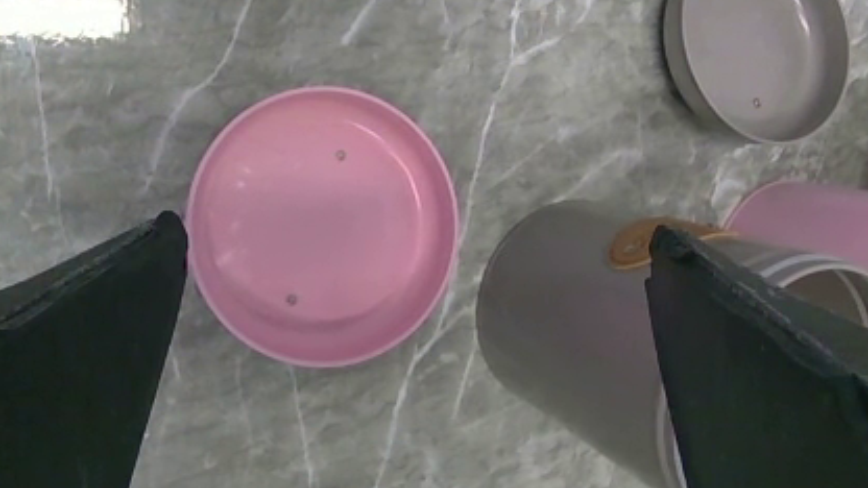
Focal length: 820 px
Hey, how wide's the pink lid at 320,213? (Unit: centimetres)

11.1 cm

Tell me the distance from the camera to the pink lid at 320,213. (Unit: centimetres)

34.7 cm

